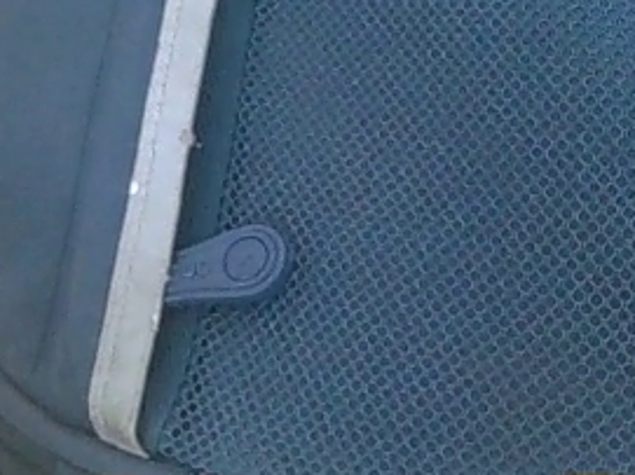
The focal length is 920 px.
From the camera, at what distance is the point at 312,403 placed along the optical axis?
0.151 meters

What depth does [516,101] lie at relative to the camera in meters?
0.150

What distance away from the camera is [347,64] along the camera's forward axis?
0.538 ft

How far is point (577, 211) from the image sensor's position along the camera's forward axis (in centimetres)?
14.2

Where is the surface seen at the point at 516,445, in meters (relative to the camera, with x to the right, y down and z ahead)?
(0.030, 0.031, 0.138)

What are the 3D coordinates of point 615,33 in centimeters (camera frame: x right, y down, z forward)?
(4.9, -3.3, 14.6)

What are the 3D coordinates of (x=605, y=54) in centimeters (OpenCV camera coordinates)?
(4.7, -3.0, 14.6)

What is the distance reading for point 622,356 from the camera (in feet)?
0.445

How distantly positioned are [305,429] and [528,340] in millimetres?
39

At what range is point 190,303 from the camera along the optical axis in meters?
0.161

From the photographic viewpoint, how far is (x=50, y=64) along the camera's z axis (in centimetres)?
17.7

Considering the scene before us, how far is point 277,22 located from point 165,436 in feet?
0.254

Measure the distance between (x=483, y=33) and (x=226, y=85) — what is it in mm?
49

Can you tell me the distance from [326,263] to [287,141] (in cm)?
2.4

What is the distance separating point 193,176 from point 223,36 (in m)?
0.028

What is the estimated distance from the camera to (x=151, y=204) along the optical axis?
0.165 meters

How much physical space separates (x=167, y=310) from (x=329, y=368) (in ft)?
0.103

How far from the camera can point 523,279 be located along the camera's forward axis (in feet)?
0.471
